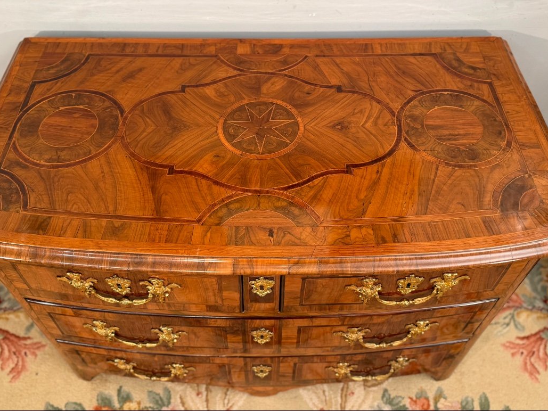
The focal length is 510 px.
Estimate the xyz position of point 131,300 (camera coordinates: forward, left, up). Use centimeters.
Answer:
(80, 22, -15)

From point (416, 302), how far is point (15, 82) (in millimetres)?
772

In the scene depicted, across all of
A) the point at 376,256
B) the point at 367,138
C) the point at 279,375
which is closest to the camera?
the point at 376,256

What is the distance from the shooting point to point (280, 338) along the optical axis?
36.3 inches

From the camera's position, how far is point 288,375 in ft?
3.52

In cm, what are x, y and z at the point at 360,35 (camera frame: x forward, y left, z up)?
(103, -17, 34)

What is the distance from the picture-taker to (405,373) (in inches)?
45.0

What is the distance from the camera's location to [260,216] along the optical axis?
73cm

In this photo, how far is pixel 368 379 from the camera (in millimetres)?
1105

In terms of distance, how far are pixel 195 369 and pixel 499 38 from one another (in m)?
0.87

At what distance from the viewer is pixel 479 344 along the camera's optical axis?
1.28 meters

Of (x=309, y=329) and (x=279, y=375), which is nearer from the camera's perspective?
(x=309, y=329)

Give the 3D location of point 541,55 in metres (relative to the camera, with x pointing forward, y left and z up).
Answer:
(1.07, -0.55, 0.31)

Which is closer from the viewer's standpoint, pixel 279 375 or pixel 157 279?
pixel 157 279

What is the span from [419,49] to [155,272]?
2.04 ft

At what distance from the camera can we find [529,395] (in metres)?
1.21

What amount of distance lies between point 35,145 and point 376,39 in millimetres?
626

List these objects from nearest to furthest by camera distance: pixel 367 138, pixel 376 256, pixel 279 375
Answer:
pixel 376 256, pixel 367 138, pixel 279 375

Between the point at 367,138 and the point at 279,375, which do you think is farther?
the point at 279,375

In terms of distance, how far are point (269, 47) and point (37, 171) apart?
0.46 m

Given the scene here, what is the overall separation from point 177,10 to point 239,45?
0.14m

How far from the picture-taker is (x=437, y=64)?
3.04 ft

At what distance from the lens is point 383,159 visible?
800 millimetres
